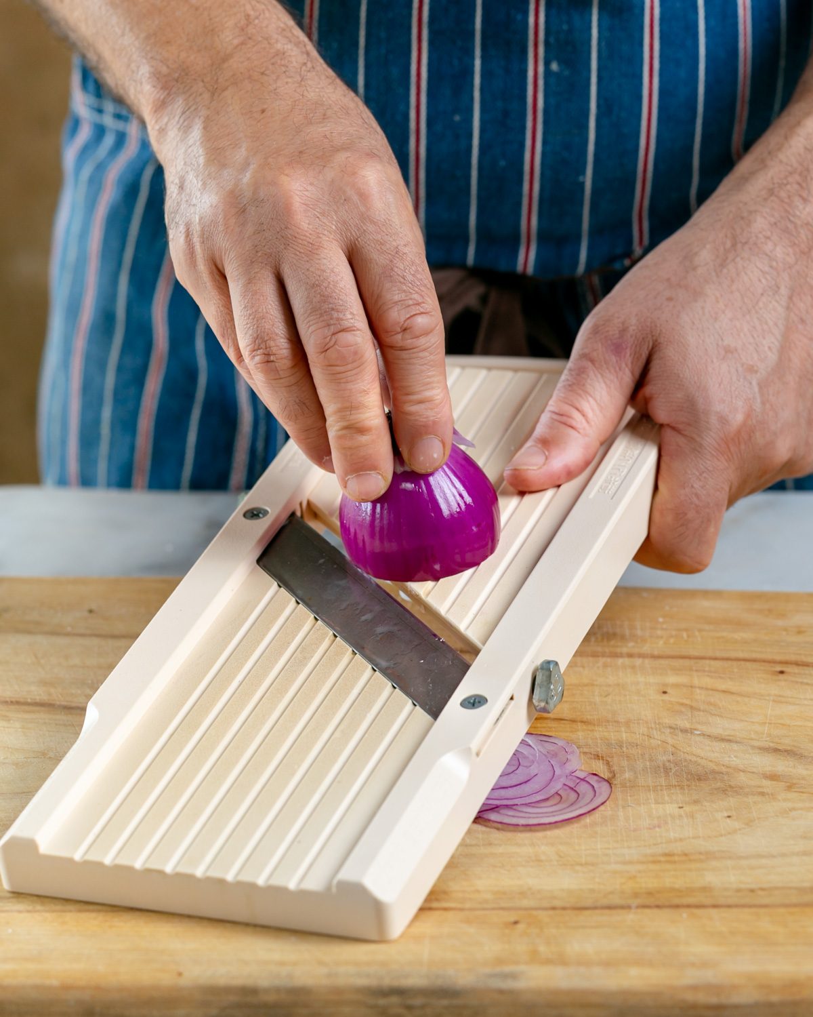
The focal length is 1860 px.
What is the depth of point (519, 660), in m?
0.640
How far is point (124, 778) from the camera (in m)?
0.635
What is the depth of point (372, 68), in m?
0.845
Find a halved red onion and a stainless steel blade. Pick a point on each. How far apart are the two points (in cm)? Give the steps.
Halved red onion: pixel (424, 523), depth ≈ 66.3 cm
Stainless steel blade: pixel (363, 615), depth ≈ 67.9 cm
Offset across the image ≈ 4.0 cm
Depth offset = 67.9 − 66.3 = 1.6 cm
Total distance = √(offset across the image² + depth offset²) = √(4.0² + 1.6²) = 4.3 cm
